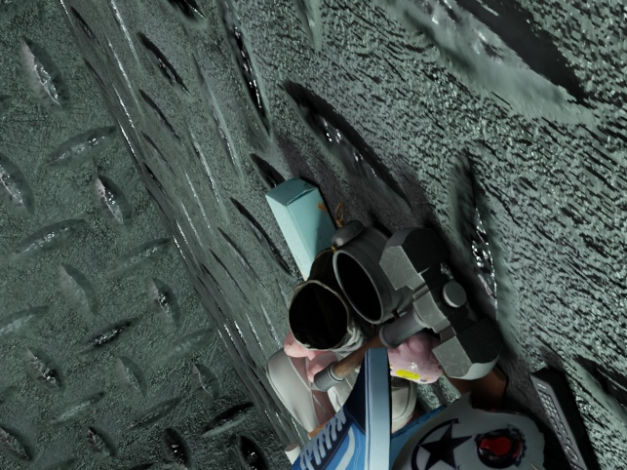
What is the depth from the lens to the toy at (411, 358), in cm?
99.3
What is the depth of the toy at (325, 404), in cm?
122.9
